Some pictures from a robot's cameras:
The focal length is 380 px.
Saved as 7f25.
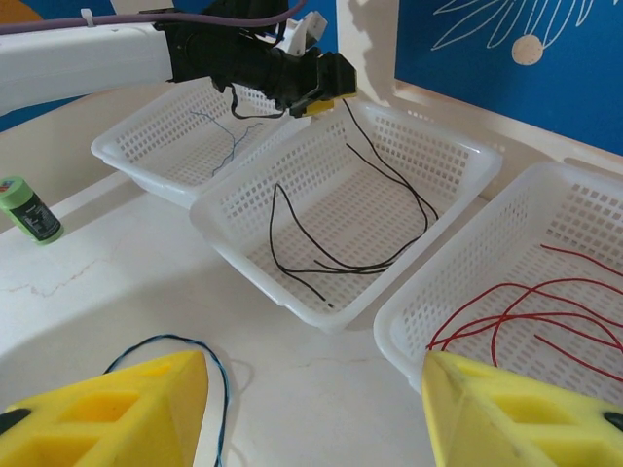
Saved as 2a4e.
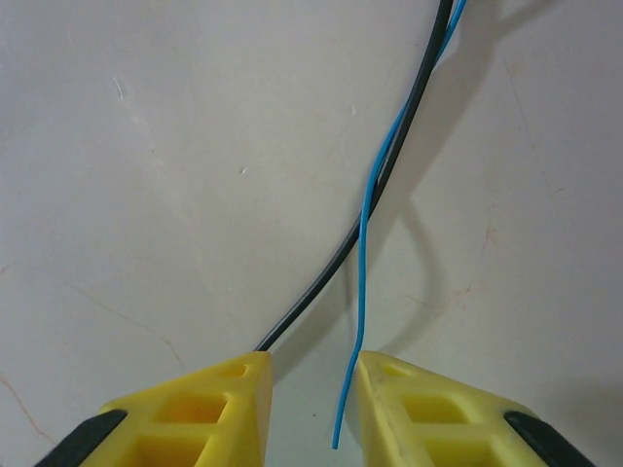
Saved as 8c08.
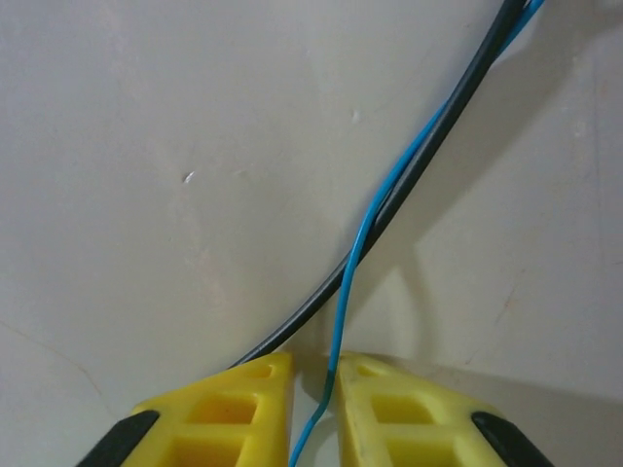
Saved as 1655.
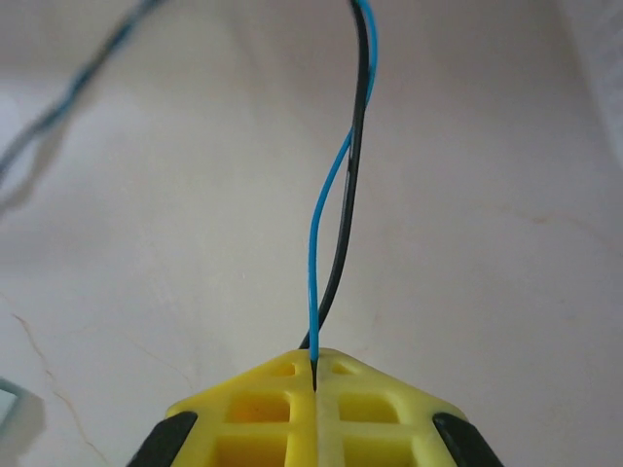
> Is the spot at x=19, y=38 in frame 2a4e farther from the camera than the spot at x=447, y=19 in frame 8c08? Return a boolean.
true
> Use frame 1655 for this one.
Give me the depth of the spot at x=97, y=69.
roughly 8.2 inches
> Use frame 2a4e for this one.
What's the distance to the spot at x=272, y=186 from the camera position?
roughly 4.5 inches
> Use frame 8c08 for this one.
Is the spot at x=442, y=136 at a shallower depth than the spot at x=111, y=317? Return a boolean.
true
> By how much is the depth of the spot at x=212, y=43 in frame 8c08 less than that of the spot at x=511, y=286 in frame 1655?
5.1 inches
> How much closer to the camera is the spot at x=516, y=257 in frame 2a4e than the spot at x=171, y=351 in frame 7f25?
14.1 inches
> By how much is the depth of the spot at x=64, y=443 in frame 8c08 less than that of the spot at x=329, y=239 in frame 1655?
3.5 inches
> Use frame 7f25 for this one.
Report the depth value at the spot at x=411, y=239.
roughly 21.3 inches
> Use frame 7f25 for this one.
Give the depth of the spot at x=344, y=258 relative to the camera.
roughly 20.9 inches
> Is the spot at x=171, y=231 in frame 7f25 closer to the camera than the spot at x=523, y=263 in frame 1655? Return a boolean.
false
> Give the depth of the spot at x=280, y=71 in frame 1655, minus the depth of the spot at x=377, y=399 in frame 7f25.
-8.0 inches
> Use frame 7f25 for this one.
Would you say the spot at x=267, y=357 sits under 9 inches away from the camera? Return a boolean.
false
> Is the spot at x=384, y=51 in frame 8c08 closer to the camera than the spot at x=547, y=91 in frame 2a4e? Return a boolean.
true
